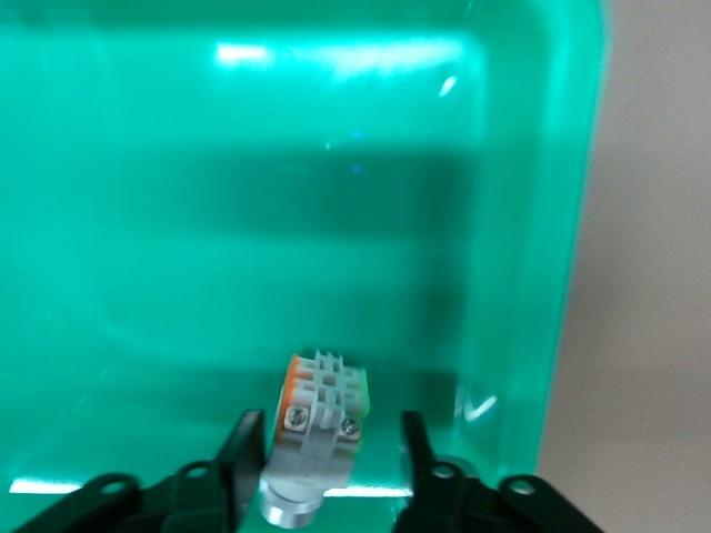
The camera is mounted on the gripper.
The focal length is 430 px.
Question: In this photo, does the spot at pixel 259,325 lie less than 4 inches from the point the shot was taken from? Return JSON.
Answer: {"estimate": false}

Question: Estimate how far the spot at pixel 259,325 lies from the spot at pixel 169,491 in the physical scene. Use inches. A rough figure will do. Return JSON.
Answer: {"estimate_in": 3}

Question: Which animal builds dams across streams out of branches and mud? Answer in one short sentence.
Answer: Beavers build dams from branches and mud.

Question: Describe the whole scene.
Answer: A shiny green plastic container fills most of the view, with a plain greyish-beige surface to its right. Near the bottom, a grey and white blocky part with screws, an orange side and a round silver end sits between two black gripper fingers. Bright reflections and soft shadows show on the green plastic.

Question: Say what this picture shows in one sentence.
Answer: Two black gripper fingers are on either side of a small grey and white part with metal screws, over a green plastic container.

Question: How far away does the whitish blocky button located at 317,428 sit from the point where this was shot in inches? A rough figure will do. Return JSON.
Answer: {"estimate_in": 6}

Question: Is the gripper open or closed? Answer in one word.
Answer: Open

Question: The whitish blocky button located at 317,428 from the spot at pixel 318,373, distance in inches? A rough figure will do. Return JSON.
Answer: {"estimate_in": 1}

